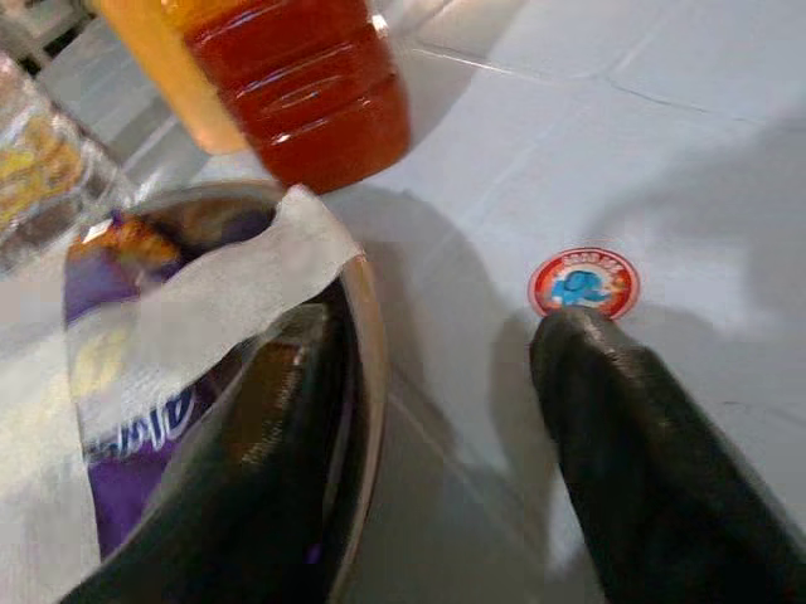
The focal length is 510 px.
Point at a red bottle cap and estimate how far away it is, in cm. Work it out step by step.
Pixel: (582, 279)
Endpoints: (531, 279), (639, 285)
Apparent size = sqrt((639 - 531)^2 + (285 - 279)^2) = 108 px
Physical size: about 2.4 cm
Depth = focal length * physical size / apparent size = 510 * 2.4 / 108 = 11.3 cm
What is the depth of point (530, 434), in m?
0.095
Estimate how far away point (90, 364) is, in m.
0.118
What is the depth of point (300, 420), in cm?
6.7
